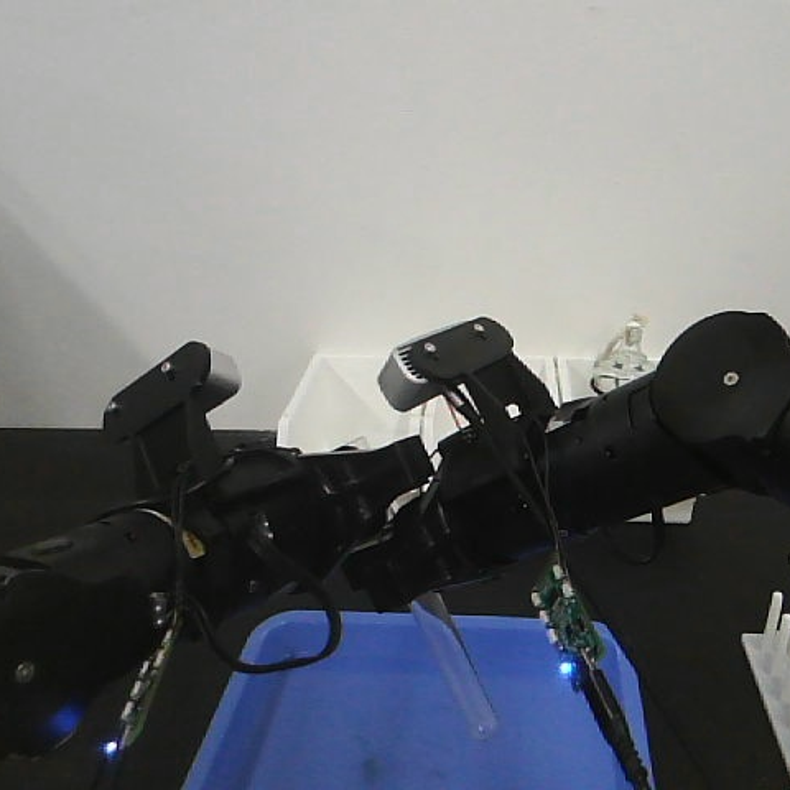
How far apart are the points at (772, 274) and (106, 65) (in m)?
0.822
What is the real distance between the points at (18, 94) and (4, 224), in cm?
15.8
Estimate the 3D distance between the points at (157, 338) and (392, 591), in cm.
83.0
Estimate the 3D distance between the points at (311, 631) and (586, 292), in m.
0.527
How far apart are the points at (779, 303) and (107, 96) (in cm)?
84.1
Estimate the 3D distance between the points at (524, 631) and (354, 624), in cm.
15.2
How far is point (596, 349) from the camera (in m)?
1.046
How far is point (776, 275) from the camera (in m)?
1.008
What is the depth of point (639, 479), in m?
0.334
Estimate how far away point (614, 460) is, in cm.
33.8
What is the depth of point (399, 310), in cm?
103.4
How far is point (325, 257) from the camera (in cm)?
99.8
